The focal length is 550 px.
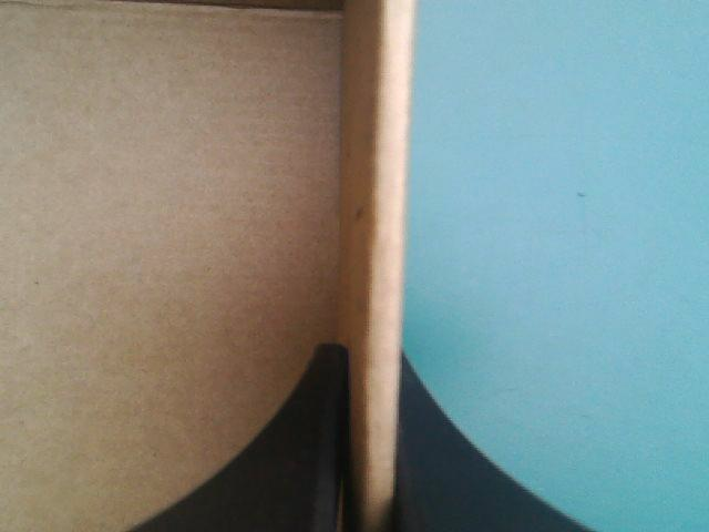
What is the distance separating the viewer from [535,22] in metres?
0.17

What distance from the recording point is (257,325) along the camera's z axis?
0.15m

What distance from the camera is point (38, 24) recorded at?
0.452ft

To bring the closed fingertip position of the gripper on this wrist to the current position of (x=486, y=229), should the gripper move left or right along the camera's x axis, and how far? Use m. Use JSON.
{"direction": "right", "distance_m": 0.040}

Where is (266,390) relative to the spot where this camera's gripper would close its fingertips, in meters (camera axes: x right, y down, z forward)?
(-0.025, 0.009, 0.029)

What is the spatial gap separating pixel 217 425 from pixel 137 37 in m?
0.10

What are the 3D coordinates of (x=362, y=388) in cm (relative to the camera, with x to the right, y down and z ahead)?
(0.1, 2.3, 8.4)

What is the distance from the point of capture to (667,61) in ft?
0.58

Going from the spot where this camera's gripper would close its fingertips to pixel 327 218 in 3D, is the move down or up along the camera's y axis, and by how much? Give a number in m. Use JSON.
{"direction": "up", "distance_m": 0.038}

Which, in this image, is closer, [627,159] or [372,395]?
[372,395]

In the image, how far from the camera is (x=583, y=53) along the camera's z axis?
0.17 meters

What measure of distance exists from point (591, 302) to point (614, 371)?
0.02m

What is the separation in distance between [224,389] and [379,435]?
8.0 centimetres

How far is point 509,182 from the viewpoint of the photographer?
172mm

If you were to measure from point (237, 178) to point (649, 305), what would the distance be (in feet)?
0.44

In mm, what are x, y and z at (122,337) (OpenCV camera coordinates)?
(-61, 26, 146)

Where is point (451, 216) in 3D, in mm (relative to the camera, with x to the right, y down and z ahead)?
(31, -7, 171)

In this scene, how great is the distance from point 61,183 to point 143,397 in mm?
60

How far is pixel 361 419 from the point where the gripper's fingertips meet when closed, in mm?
38

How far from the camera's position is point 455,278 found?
17.1cm

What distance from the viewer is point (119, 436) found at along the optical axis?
0.15m

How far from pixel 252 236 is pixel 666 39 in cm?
14.5

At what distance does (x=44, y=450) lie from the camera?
148 millimetres

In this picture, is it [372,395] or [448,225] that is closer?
[372,395]
